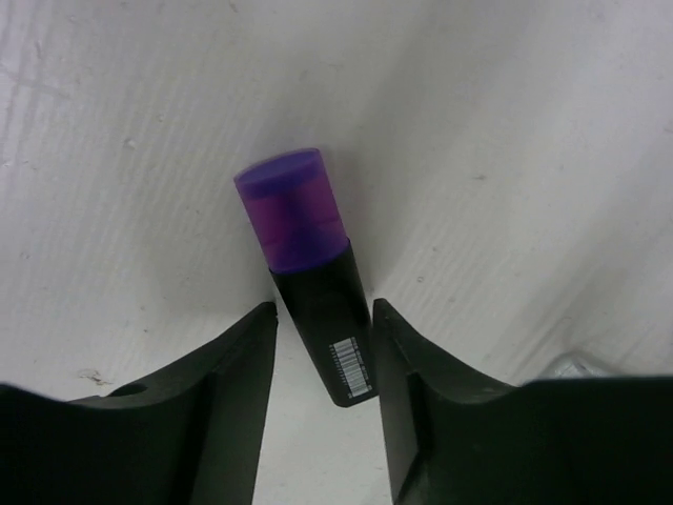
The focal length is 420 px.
Q1. Ignoring left-right and up-down, how far ahead of the fingers along the approach axis is the purple highlighter at (284, 189) in centimetres?
A1. 0.7 cm

Q2. Compute the lateral displacement of the purple highlighter at (284, 189) from the center of the fingertips. In centimetres, please.
A2. Left by 1.0 cm

